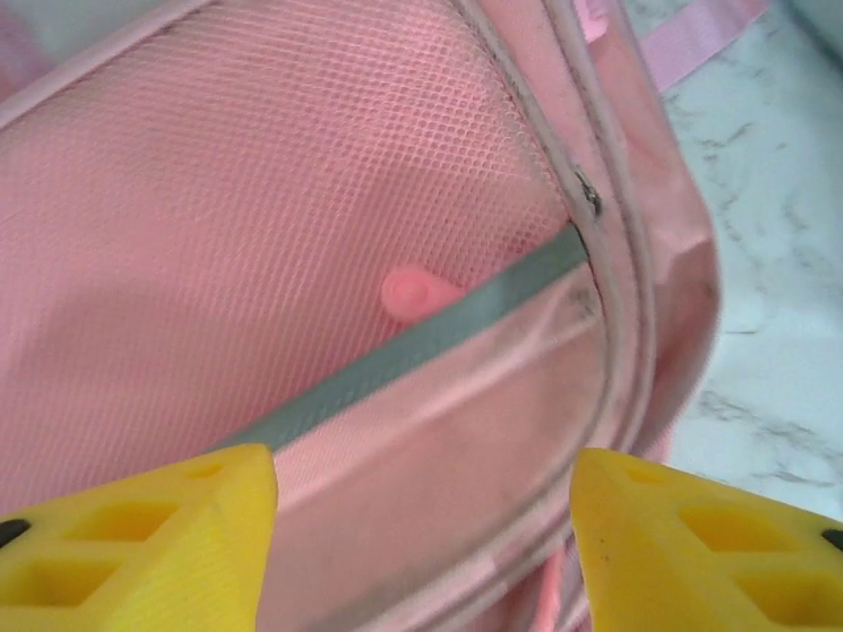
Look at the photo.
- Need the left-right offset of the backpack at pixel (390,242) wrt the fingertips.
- left by 0.9 cm
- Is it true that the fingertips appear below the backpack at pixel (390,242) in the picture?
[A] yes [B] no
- [A] yes
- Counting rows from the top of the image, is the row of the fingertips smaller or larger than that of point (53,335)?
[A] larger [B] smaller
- [A] larger
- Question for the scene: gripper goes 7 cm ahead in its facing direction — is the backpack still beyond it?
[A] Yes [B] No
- [B] No
